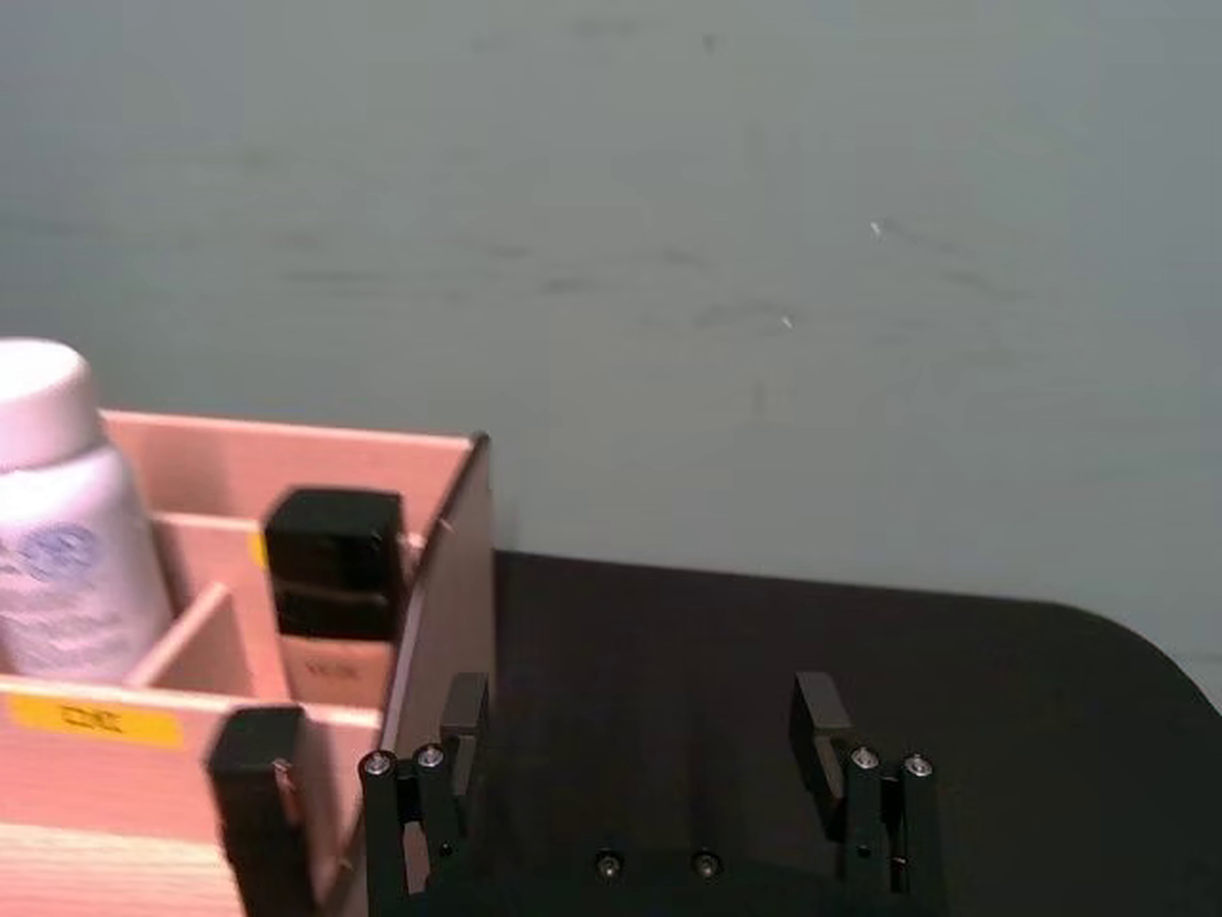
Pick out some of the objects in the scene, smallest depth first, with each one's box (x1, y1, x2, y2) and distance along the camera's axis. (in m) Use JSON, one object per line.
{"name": "white bottle", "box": [0, 338, 172, 682], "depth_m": 0.217}
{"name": "foundation bottle black cap", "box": [263, 487, 405, 642], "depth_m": 0.220}
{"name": "pink organizer box", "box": [0, 413, 495, 917], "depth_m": 0.228}

